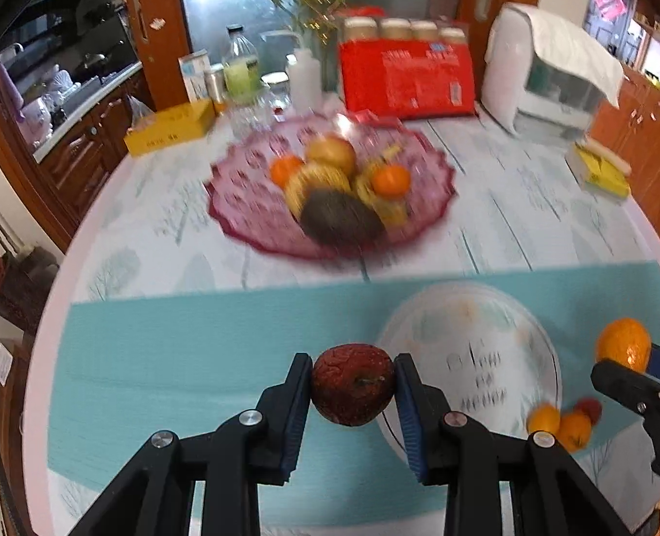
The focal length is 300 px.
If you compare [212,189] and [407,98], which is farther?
[407,98]

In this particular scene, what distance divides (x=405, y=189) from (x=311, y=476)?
0.987 feet

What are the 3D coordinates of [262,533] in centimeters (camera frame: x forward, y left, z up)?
(16.7, 6.0, -21.4)

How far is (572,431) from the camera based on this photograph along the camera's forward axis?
16.8cm

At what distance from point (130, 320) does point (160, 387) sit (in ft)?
0.314

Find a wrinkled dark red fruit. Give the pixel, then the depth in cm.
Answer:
[352,383], 9.9 cm

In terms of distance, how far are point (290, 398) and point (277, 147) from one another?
14.51 inches

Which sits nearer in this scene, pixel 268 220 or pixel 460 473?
pixel 460 473

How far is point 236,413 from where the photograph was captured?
0.756 ft

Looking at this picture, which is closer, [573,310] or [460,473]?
[460,473]

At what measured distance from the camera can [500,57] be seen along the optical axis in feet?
1.375

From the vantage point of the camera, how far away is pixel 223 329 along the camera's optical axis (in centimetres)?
27.9

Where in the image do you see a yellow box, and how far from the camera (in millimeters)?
[170, 128], 478 millimeters

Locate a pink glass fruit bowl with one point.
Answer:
[253,201]

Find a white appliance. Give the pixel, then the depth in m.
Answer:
[544, 80], 0.376 m

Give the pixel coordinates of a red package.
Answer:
[406,82]

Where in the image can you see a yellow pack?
[600, 172]

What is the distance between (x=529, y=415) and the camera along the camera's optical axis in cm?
21.1

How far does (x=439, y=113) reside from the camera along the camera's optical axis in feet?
1.618

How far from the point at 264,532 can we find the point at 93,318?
315 millimetres

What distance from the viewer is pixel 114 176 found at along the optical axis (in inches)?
18.57

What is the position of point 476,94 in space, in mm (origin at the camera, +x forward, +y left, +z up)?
(580, -348, 435)

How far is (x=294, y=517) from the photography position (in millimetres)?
176
